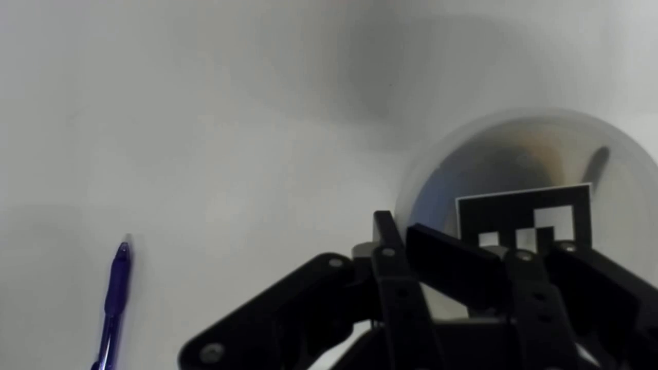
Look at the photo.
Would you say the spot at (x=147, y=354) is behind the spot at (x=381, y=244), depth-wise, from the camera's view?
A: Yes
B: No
A
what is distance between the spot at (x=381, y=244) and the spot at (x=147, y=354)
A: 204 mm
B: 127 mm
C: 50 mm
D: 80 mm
A
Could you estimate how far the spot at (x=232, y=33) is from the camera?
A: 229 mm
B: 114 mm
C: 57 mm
A
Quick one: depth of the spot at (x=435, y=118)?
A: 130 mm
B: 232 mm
B
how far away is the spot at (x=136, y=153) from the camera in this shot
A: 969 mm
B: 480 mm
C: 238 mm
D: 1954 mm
C
